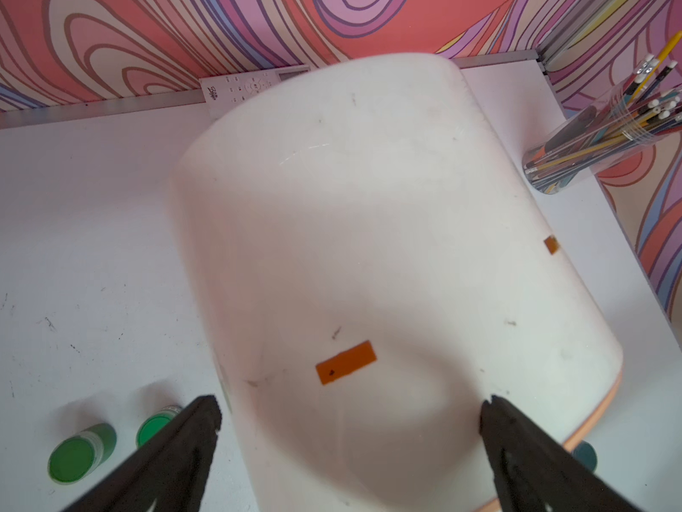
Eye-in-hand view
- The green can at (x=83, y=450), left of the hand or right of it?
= left
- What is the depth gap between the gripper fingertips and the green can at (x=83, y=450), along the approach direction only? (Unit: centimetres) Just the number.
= 8.1
